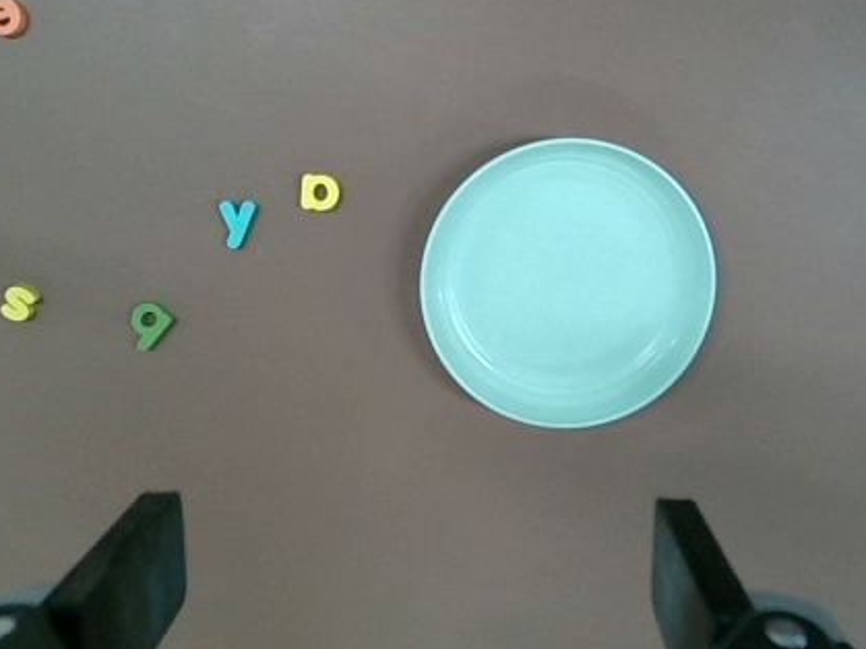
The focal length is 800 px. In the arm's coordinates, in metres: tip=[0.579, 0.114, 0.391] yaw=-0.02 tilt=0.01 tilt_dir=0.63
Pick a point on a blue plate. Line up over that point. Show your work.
Blue plate: pixel (567, 284)
Going straight down, the gripper lands at: (453, 250)
Offset right in the image ~ 0.079 m
Offset up in the image ~ -0.026 m
Image right, in the arm's axes = (cos(yaw), sin(yaw)) = (cos(-0.02), sin(-0.02)) = (1.000, -0.020)
Image up, in the arm's axes = (-sin(yaw), cos(yaw)) = (0.020, 1.000)
Move = offset right * image right + offset up * image up = 0.079 * (1.000, -0.020) + (-0.026) * (0.020, 1.000) = (0.078, -0.028) m
Goal = tip + move = (0.579, 0.114) + (0.078, -0.028) = (0.657, 0.086) m
Distance to move = sqrt(0.078**2 + (-0.028)**2) = 0.083 m
Lined up to begin with (within 0.02 m)? 0.083 >= 0.02, so no
